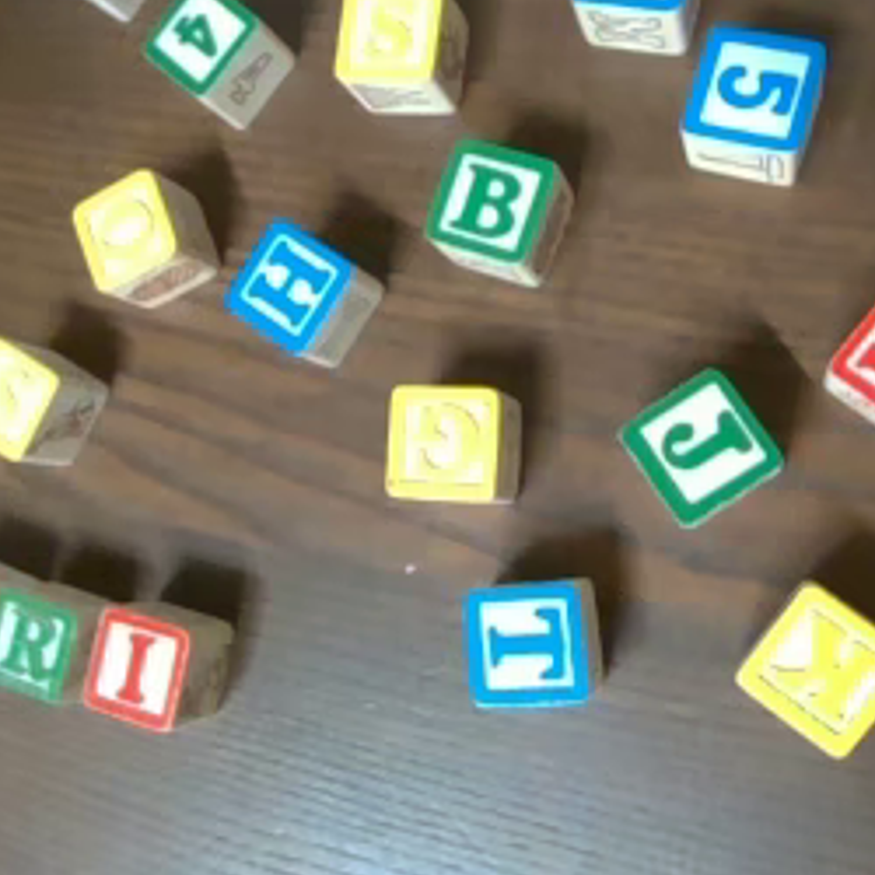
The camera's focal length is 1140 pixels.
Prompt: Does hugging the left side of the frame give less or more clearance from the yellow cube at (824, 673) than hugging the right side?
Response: More.

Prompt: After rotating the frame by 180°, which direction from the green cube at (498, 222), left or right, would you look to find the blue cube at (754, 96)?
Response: Left.

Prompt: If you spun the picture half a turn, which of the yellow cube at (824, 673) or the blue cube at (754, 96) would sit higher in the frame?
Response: The yellow cube.

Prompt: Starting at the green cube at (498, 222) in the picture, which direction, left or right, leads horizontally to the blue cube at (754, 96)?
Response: Right.

